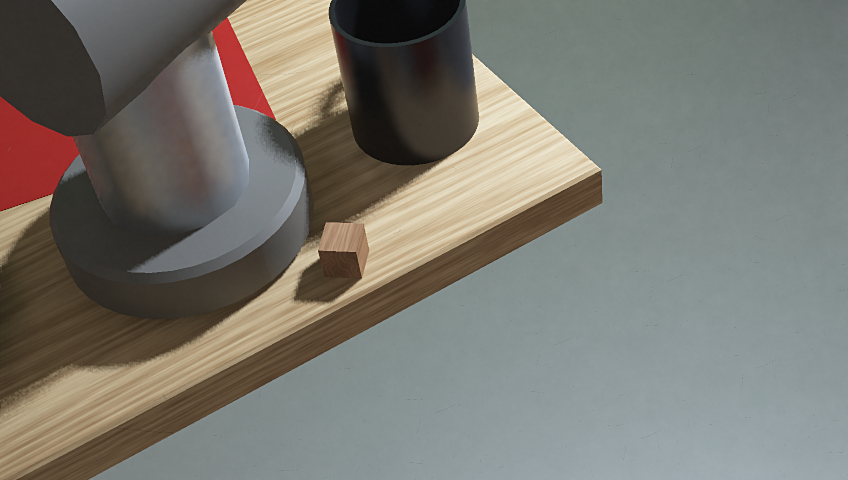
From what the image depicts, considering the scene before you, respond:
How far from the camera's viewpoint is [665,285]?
1867mm

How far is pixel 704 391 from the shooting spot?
68.22 inches

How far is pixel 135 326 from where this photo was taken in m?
0.682

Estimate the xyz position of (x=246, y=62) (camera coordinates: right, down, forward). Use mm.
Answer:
(-111, -111, 825)

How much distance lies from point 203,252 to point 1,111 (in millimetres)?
234

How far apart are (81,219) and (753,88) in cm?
162.6

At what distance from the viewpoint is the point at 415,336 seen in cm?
185.5

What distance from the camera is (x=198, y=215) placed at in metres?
0.670

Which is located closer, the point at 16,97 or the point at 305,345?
the point at 16,97

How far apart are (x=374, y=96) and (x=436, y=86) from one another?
0.034 metres

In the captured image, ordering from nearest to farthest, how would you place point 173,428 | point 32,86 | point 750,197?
point 32,86
point 173,428
point 750,197

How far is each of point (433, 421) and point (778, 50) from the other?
35.99 inches

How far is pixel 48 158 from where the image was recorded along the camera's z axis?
2.569 feet

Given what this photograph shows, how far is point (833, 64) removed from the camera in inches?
84.71

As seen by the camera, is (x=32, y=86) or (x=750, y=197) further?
(x=750, y=197)

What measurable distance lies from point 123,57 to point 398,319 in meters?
1.337

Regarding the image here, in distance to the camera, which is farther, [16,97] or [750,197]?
[750,197]

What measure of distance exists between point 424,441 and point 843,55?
991 millimetres

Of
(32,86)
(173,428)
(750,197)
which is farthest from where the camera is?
(750,197)

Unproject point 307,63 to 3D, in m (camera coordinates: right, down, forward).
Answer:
(-0.072, -0.109, 0.818)

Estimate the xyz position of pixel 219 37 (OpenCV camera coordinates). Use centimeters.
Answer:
(-13.1, -13.0, 84.7)

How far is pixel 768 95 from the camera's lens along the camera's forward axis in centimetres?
211.8

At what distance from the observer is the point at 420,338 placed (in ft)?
6.075
